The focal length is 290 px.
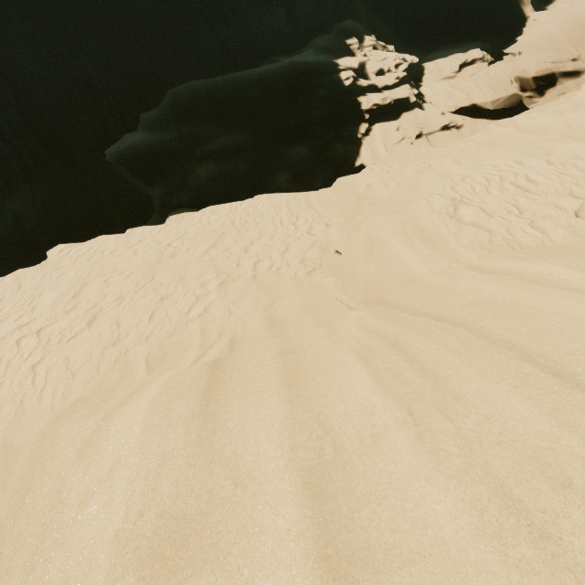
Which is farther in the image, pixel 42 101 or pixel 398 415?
pixel 42 101

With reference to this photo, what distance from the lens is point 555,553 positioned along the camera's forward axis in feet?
3.70

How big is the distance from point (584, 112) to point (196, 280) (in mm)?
11562

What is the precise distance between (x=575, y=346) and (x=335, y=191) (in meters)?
9.54

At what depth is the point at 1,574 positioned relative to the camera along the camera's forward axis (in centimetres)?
193

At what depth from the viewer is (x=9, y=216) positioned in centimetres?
1708

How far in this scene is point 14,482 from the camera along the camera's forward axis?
257 cm

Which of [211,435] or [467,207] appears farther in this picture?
[467,207]

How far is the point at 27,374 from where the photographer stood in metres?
5.70

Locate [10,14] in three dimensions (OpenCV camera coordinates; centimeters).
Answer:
(-1437, -1418, 1491)

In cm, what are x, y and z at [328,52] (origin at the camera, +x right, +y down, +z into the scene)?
(215, -1432, 1745)

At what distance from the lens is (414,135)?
55.2 ft

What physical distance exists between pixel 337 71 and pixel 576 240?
18.0 meters

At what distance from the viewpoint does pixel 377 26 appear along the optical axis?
20047mm

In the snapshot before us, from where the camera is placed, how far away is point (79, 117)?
17344 millimetres

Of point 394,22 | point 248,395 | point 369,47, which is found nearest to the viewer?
point 248,395

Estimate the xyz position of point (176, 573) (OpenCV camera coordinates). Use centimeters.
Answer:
(-53, 130, 135)

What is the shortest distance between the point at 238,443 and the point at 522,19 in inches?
1278

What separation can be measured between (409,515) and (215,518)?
1.00 m

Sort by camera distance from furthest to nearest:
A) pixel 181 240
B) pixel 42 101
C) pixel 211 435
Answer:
pixel 42 101, pixel 181 240, pixel 211 435

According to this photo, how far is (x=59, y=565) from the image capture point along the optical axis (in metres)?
1.73

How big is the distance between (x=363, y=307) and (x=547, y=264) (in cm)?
214

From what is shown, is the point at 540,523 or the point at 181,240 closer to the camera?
the point at 540,523
